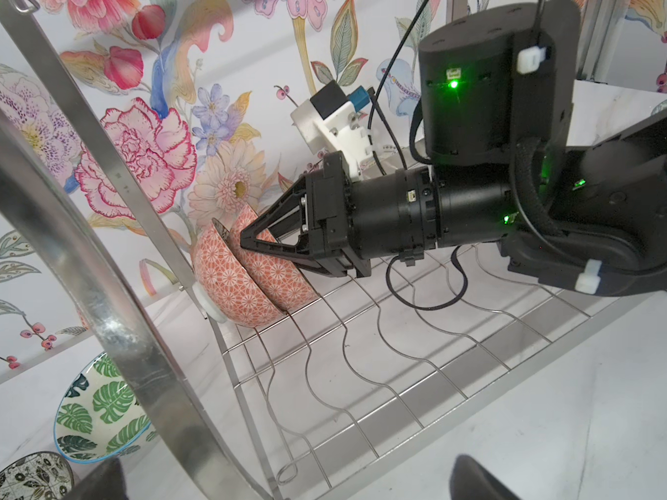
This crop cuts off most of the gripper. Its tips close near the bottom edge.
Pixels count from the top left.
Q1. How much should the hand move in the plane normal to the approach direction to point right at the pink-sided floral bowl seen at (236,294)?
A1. Left by 4.6 cm and down by 4.6 cm

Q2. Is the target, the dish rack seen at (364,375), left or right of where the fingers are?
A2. Right

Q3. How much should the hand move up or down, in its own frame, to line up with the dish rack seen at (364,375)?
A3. Down by 12.3 cm

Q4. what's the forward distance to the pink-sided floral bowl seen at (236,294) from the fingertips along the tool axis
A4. Approx. 19.2 cm

